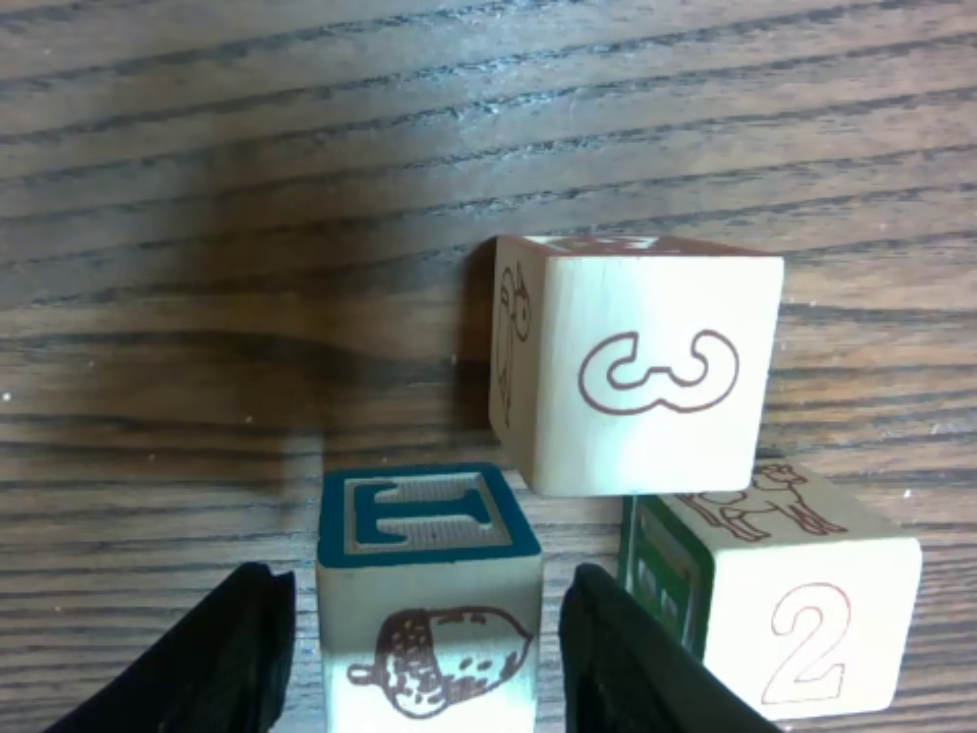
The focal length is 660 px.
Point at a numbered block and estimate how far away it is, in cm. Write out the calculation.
Position in the image: (428, 546)
Edges: (318, 598), (540, 598)
Span in the image = 540 - 318 = 222 px
Physical span ≈ 2.9 cm
Distance = focal length × physical span / span in the image = 660 × 2.9 / 222 = 8.6 cm
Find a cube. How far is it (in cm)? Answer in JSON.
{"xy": [636, 316], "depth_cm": 7.7}
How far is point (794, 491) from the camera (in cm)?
10.5
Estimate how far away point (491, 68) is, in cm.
9.7
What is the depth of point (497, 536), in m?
0.09
